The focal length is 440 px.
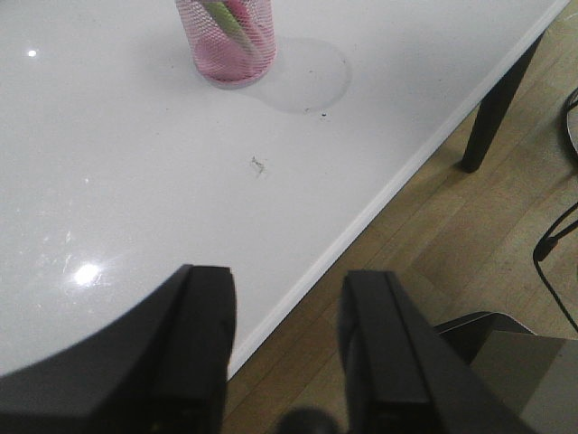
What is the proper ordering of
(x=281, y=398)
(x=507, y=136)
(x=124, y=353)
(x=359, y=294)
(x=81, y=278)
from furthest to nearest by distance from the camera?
(x=507, y=136) > (x=281, y=398) > (x=81, y=278) > (x=359, y=294) > (x=124, y=353)

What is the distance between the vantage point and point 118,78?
0.427 metres

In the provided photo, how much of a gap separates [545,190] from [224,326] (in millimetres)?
1262

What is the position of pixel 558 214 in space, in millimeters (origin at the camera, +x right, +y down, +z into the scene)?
(676, 40, 1130)

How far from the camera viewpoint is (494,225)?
3.705 feet

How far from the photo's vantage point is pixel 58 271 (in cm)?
33.7

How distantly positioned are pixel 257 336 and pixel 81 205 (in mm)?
180

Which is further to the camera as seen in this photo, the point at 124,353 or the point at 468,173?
the point at 468,173

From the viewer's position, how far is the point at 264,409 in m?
0.961

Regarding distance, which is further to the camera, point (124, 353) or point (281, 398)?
point (281, 398)

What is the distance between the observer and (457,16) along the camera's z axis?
43.7cm

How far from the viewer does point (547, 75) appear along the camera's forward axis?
1.334 metres

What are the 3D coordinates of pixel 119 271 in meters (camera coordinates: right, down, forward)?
(-0.127, 0.054, 0.335)

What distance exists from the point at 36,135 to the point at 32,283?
140 millimetres

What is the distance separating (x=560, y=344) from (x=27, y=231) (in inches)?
26.55

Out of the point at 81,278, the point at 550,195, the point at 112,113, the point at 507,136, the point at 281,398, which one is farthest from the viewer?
the point at 507,136

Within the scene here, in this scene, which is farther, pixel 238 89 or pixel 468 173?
pixel 468 173

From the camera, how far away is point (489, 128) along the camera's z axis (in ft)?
3.335

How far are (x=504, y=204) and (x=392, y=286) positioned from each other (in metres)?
1.168

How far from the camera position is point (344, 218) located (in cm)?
34.4

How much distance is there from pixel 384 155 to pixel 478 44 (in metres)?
0.154

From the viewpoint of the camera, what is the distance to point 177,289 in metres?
0.105

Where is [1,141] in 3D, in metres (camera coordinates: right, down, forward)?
(-0.255, -0.051, 0.399)
